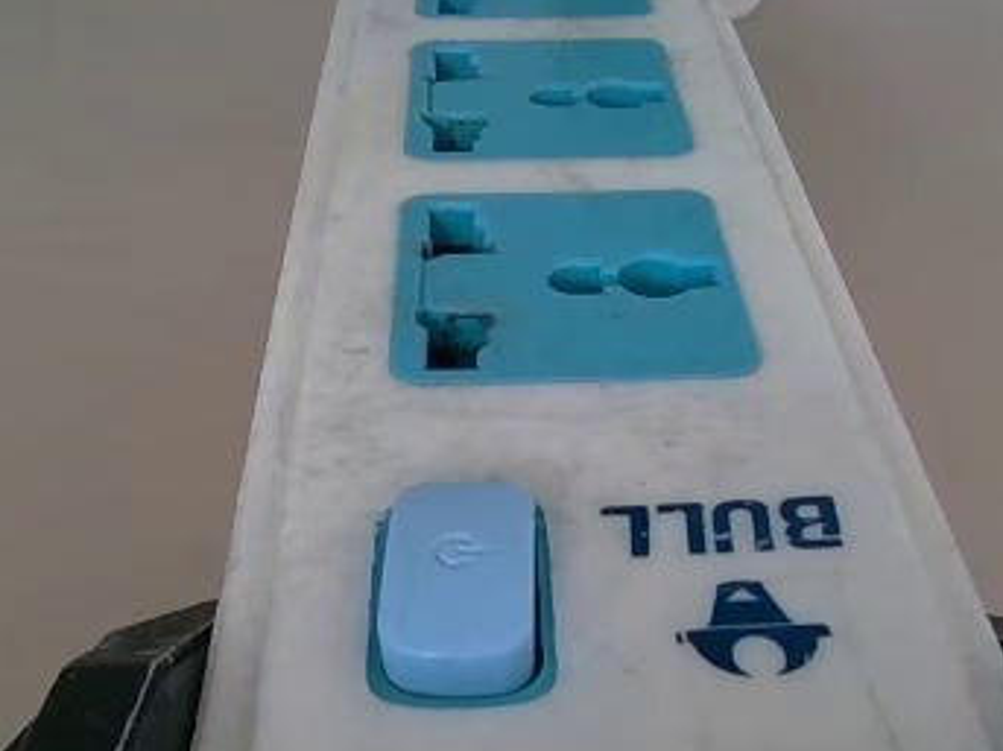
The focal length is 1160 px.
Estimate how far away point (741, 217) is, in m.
0.115
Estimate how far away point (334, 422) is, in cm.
9.3
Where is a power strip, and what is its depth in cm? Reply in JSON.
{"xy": [612, 696], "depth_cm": 7.3}
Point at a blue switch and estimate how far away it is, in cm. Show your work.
Position in the image: (457, 588)
Edges: (378, 590), (536, 590)
Size in the image = 536 - 378 = 158 px
Physical size ≈ 1.0 cm
Distance from the camera = focal length * physical size / size in the image = 1160 * 1.0 / 158 = 7.3 cm
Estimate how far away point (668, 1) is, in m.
0.155
